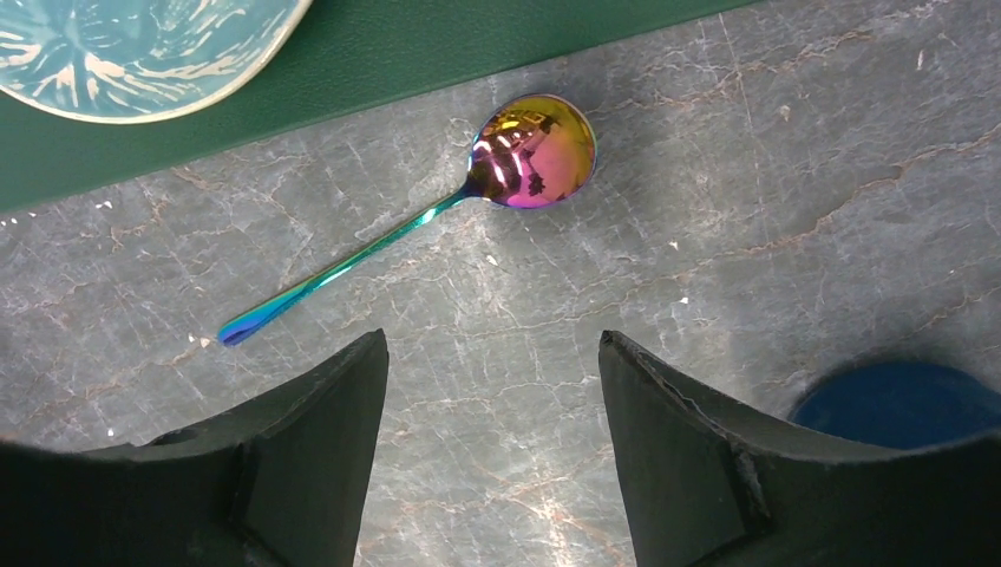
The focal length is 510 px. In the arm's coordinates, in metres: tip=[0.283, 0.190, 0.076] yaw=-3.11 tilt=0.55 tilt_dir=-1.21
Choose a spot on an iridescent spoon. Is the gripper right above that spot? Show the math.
Iridescent spoon: pixel (530, 168)
Going straight down, the gripper lands at: (526, 266)
Offset right in the image ≈ 0.004 m
Offset up in the image ≈ 0.045 m
Image right, in the arm's axes = (cos(yaw), sin(yaw)) = (cos(-3.11), sin(-3.11)) = (-1.000, -0.032)
Image up, in the arm's axes = (-sin(yaw), cos(yaw)) = (0.032, -1.000)
Move = offset right * image right + offset up * image up = 0.004 * (-1.000, -0.032) + 0.045 * (0.032, -1.000) = (-0.003, -0.045) m
Goal = tip + move = (0.283, 0.190) + (-0.003, -0.045) = (0.280, 0.145) m
Distance to move = sqrt((-0.003)^2 + (-0.045)^2) = 0.045 m
Lined up (within 0.02 m)? 0.045 >= 0.02, so no
